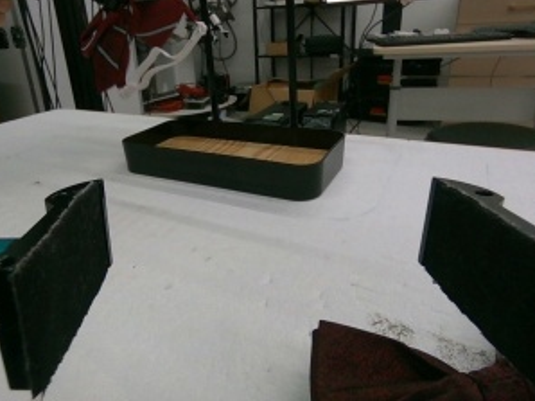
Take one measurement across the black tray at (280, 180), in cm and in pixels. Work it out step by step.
Actual span ≈ 19.7 cm
Edge pixels: (124, 150), (340, 167)
Span in the image = √((340 − 124)² + (167 − 150)²) = 217 px
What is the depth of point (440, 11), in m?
2.479
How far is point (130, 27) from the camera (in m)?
0.382
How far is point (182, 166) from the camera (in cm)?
34.4
